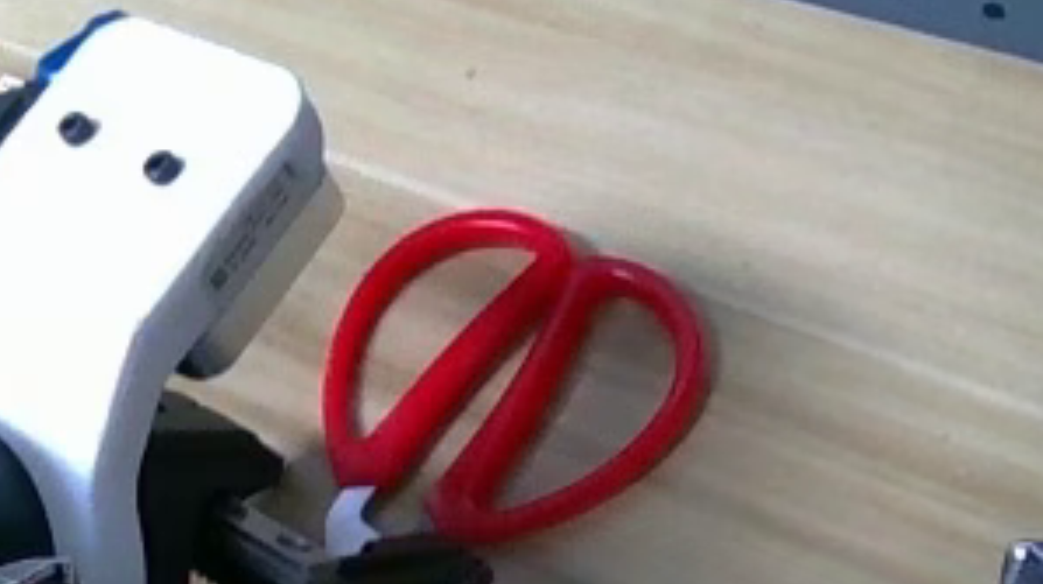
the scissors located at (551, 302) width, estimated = 92 millimetres
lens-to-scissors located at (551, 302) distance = 331 millimetres
